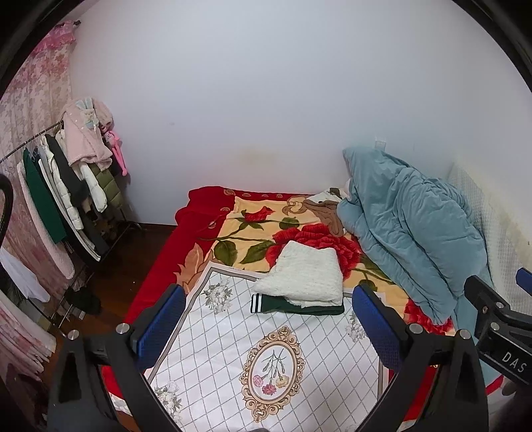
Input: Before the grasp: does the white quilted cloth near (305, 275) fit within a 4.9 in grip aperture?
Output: no
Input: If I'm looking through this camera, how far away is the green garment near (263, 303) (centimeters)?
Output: 75.4 cm from the camera.
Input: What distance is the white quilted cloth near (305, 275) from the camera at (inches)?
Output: Somewhere near 29.1 in.
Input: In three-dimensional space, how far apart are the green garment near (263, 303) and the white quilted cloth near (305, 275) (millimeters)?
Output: About 200 mm, straight-line.
